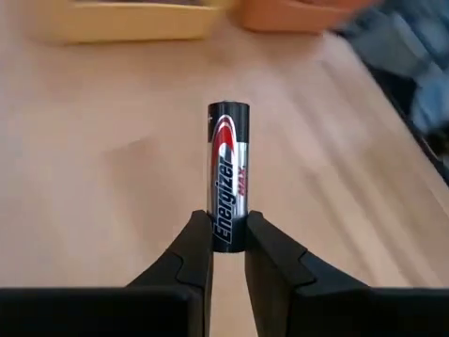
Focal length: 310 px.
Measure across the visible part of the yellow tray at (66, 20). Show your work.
Physical size: about 17.2 cm
Edges: (28, 21), (215, 21)
Apparent size = 215 - 28 = 187 px
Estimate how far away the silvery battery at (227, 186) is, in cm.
10.0
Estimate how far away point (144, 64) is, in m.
0.293
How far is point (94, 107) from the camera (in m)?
0.254
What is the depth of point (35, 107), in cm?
23.4
